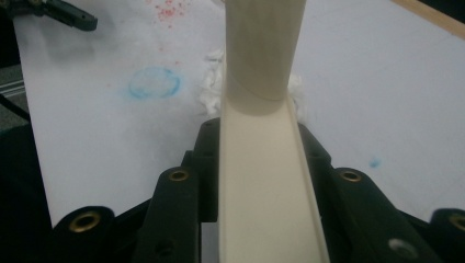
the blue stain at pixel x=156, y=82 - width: 2 in.
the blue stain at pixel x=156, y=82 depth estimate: 9 in.
